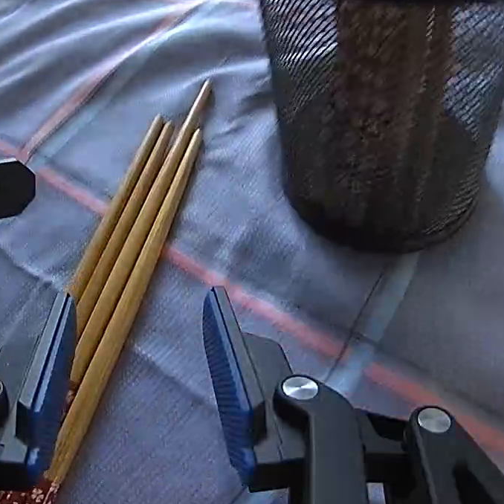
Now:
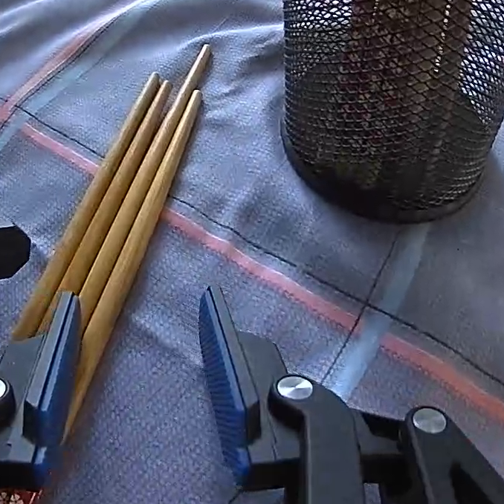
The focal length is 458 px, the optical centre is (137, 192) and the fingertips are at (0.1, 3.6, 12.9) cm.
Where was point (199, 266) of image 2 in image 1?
[198, 300]
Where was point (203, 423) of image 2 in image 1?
[197, 443]
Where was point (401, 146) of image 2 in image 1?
[386, 183]
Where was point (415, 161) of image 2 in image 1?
[401, 196]
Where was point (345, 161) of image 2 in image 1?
[333, 198]
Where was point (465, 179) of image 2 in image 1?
[454, 208]
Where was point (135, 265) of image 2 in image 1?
[138, 297]
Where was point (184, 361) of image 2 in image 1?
[182, 387]
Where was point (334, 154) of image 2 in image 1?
[324, 191]
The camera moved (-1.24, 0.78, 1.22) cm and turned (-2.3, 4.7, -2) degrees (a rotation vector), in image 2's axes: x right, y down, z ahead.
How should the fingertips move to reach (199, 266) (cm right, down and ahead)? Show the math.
In image 1: (198, 300)
Lens distortion: small
Without the rotation = (198, 300) rotated by (2.3, -4.7, 2) degrees = (156, 281)
Parallax in x = 156 - 199 = -43 px
Pixels from centre = 156 - 137 = 19 px
Depth = (focal length * move right - pixels from centre * move ahead) / parallax = (458 * (-1.24) - 19 * 1.22) / (-43) = (-567.92 - 23.18) / (-43) = -591.1 / (-43) = 13.7 cm
Right of the camera = (x - centre x) * depth / focal length = (199 - 137) * 13.7 / 458 = 1.9 cm
Down from the camera = (y - centre y) * depth / focal length = (266 - 192) * 13.7 / 458 = 2.2 cm
From the fingertips = (right, down, depth) - fingertips = (1.9, 2.2, 13.7) - (0.1, 3.6, 12.9) = (1.8, -1.4, 0.8) cm
Between the fingers? maybe
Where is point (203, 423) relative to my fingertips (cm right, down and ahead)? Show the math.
In image 1: (197, 443)
Lens distortion: large, but it has little effect on this depth
Without the rotation = (197, 443) rotated by (2.3, -4.7, 2) degrees = (150, 419)
Parallax in x = 150 - 203 = -53 px
Pixels from centre = 150 - 137 = 13 px
Depth = (focal length * move right - pixels from centre * move ahead) / parallax = (458 * (-1.24) - 13 * 1.22) / (-53) = (-567.92 - 15.86) / (-53) = -583.78 / (-53) = 11.0 cm
Right of the camera ~ 1.8 cm
Down from the camera ~ 6.1 cm
From the fingertips = (right, down, depth) - fingertips = (1.8, 6.1, 11.0) - (0.1, 3.6, 12.9) = (1.7, 2.5, -1.9) cm
Between the fingers? no
